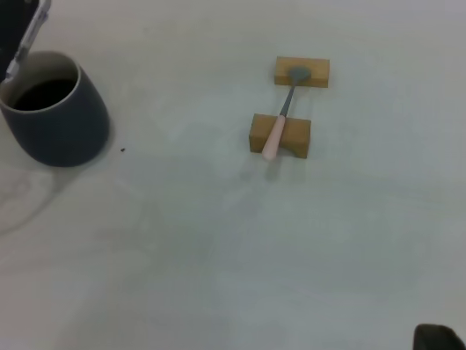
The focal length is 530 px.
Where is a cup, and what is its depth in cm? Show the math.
Location: (74, 132)
Edges: (14, 136), (93, 85)
Size in the image = sqrt((93 - 14)^2 + (136 - 85)^2) = 94 px
Real size: about 8.9 cm
Distance from the camera = focal length * real size / size in the image = 530 * 8.9 / 94 = 50.2 cm
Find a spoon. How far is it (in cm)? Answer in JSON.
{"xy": [298, 74], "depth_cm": 60.1}
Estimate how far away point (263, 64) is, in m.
0.622
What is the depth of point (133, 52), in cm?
63.2
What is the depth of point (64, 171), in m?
0.553
